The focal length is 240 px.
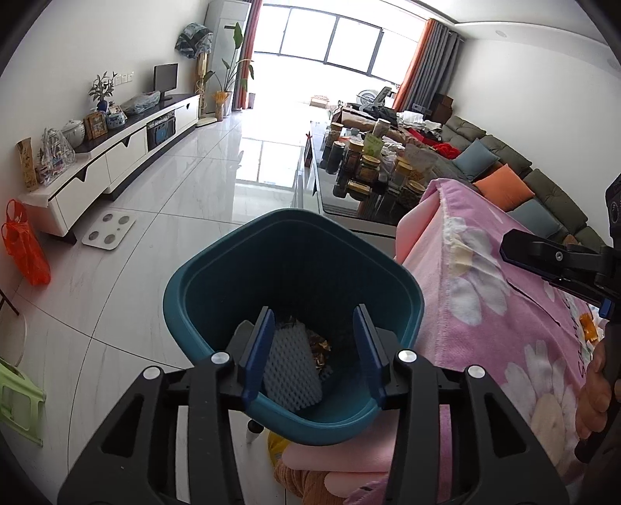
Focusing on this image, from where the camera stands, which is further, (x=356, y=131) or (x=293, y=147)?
(x=293, y=147)

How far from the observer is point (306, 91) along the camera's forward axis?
3.706 metres

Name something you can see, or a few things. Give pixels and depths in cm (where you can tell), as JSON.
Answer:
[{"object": "teal bin", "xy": [202, 272], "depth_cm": 20.3}, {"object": "orange bag", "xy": [25, 249]}]

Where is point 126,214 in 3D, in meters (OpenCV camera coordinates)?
(-1.084, -0.205, 1.054)

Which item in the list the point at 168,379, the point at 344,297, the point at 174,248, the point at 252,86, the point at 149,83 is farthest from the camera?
the point at 252,86

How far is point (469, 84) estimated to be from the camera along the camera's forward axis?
2.057 metres

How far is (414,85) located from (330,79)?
174.8 centimetres

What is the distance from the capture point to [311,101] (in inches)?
146.27

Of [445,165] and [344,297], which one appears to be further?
[445,165]

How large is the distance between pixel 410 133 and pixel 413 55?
1.509 m

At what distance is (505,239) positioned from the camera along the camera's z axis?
233 millimetres

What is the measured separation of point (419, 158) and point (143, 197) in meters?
1.575

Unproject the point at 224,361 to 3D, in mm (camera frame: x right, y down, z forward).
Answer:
(-30, 37, 70)

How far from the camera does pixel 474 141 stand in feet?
5.687

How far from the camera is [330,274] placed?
0.296m

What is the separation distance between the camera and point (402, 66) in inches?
129.26

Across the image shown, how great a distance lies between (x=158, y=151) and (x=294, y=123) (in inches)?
72.44

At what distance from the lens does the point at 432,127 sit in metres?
2.299
